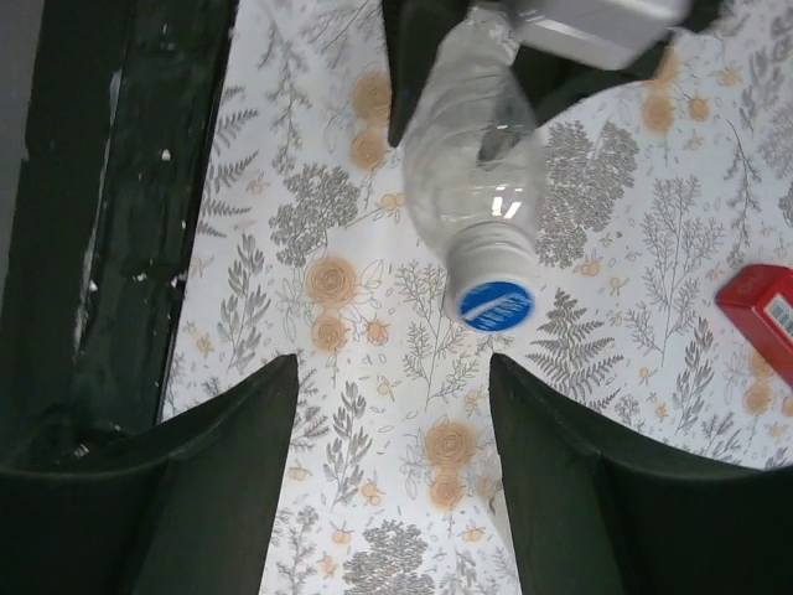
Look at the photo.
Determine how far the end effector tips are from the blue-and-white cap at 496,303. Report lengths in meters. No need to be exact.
The blue-and-white cap at 496,303 is 0.04 meters away.
